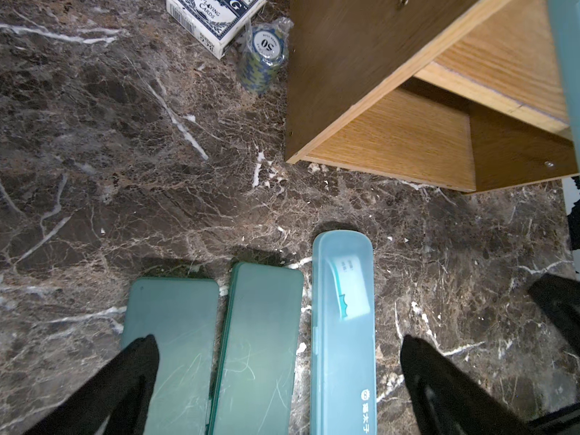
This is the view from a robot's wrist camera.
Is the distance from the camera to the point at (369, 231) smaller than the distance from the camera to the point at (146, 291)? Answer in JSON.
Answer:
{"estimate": false}
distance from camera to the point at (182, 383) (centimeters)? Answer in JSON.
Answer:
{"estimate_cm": 19.2}
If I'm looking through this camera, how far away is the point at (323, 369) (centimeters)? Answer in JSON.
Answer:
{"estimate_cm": 25.0}
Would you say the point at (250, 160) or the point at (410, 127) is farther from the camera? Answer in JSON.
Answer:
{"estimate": "point at (410, 127)"}
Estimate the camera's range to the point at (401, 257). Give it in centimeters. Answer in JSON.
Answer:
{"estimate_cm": 33.4}
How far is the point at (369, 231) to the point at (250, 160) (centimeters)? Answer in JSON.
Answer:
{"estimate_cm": 17.1}
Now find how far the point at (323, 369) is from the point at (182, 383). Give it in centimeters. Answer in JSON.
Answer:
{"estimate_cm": 13.4}
